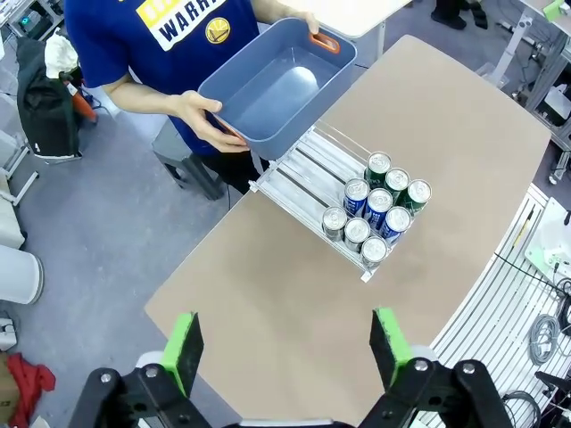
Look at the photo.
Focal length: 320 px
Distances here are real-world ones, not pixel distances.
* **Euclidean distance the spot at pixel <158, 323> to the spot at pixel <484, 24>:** 293 centimetres
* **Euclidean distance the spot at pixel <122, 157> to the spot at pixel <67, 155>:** 49 centimetres
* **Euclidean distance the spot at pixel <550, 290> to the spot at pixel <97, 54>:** 135 centimetres
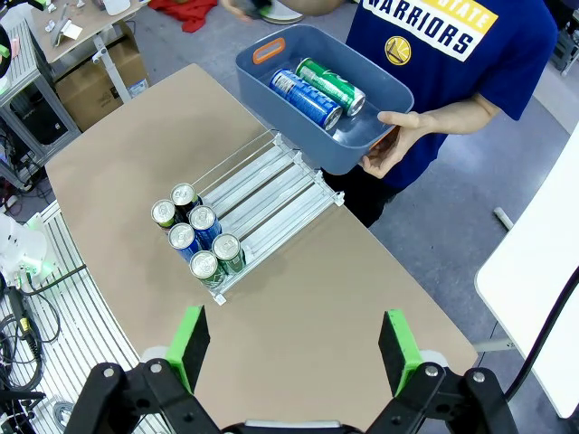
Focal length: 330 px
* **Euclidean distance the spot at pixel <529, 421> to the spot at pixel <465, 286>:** 100 centimetres
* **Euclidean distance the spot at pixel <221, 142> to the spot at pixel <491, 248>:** 168 centimetres
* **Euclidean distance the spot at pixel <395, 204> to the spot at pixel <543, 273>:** 107 centimetres
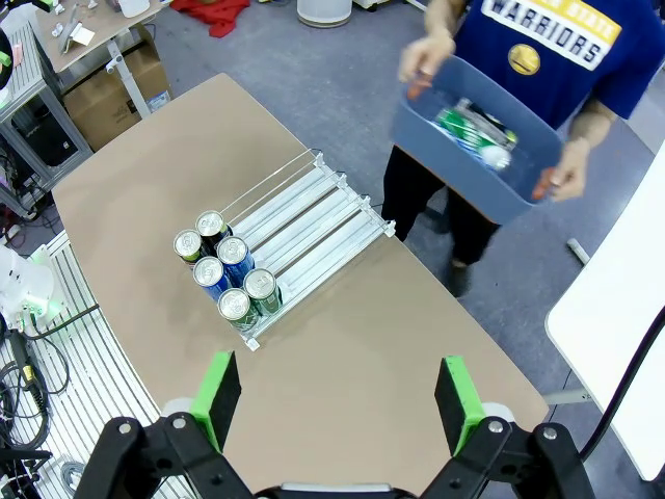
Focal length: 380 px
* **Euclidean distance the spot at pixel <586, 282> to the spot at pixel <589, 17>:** 61 centimetres
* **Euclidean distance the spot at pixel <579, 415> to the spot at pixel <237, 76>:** 270 centimetres
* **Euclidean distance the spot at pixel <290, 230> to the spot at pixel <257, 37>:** 211 centimetres
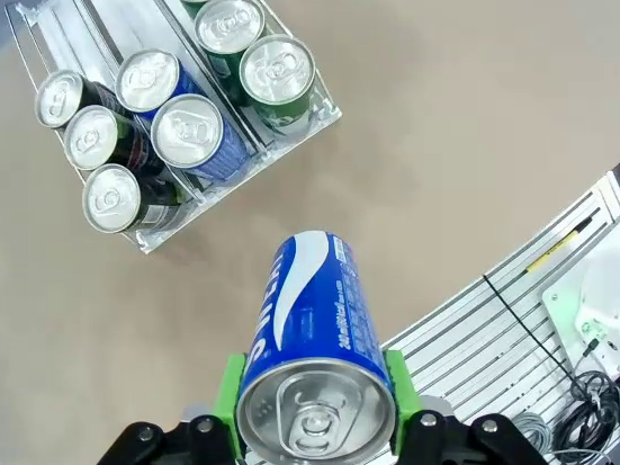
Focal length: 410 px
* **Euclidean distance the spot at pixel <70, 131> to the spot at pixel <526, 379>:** 67 centimetres
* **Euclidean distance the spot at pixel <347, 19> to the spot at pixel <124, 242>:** 34 centimetres
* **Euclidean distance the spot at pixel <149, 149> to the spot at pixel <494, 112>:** 36 centimetres
